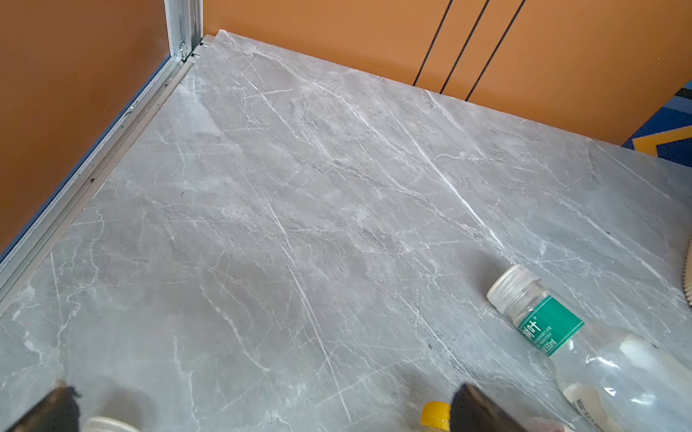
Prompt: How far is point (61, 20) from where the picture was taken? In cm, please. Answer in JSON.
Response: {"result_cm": 30.0}

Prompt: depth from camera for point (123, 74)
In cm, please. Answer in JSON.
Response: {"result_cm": 42.2}

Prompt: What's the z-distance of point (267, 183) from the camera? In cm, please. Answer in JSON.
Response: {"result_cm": 39.2}

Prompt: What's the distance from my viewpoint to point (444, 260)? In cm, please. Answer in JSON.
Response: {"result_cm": 39.7}

